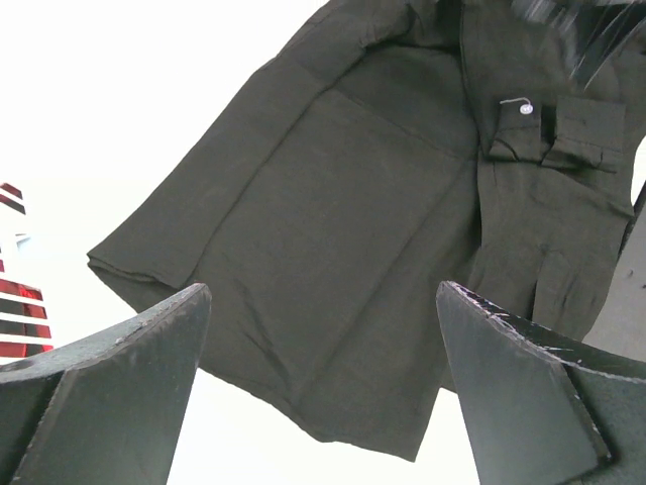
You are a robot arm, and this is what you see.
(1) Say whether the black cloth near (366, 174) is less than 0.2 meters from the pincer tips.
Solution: no
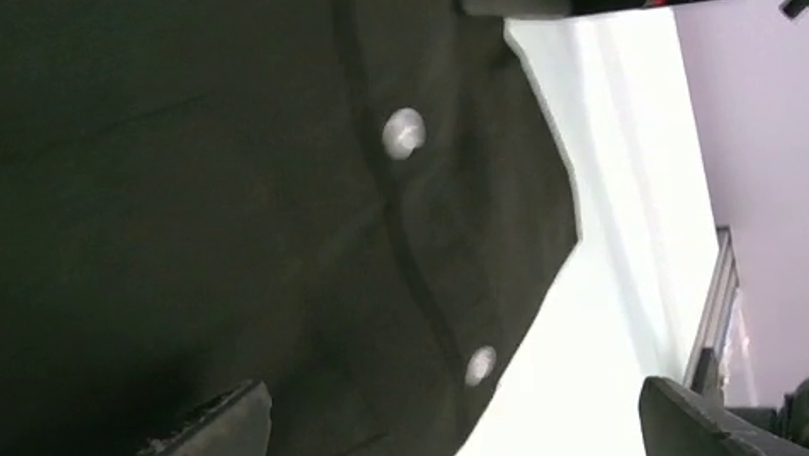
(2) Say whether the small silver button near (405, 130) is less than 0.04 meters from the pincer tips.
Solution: no
